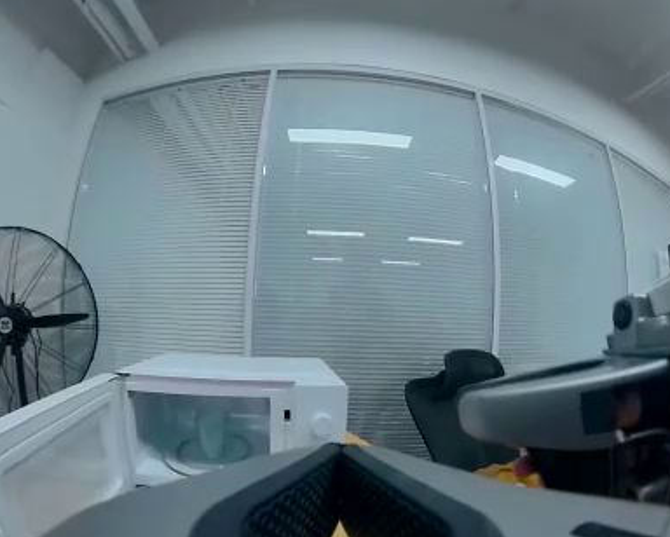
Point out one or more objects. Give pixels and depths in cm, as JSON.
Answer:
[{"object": "cup", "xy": [205, 436], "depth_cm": 44.3}]

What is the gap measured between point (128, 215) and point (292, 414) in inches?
48.86

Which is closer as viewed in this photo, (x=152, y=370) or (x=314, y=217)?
(x=152, y=370)

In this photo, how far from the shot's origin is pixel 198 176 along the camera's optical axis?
44.50 inches

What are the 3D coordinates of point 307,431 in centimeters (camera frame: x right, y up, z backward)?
(-4.8, -28.2, -39.9)

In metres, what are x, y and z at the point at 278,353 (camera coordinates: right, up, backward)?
(-0.232, -0.339, -1.011)

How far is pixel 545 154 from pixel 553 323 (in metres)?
0.953

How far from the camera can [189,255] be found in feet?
3.497

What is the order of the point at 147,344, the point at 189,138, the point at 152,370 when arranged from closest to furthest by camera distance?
the point at 152,370
the point at 147,344
the point at 189,138

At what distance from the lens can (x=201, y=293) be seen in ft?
3.414

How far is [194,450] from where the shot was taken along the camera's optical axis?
0.464 meters

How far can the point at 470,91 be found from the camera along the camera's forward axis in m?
1.285

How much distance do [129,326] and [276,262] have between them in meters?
0.741

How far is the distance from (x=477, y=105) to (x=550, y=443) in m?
1.688

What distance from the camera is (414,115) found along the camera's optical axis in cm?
123.3

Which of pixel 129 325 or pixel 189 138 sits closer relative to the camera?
pixel 129 325

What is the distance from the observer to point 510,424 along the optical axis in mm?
96

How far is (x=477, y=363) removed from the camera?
0.877 m
